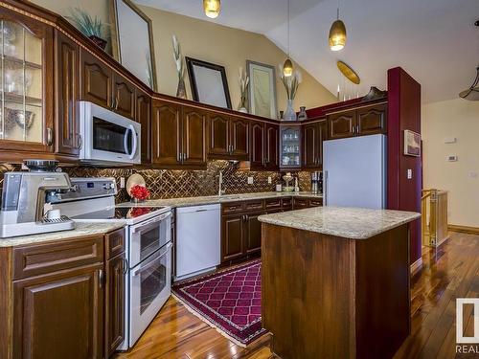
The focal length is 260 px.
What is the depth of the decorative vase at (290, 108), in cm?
463.7
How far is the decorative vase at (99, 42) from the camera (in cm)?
210.7
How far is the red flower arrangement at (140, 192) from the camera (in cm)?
272.7
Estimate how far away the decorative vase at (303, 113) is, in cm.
459.0
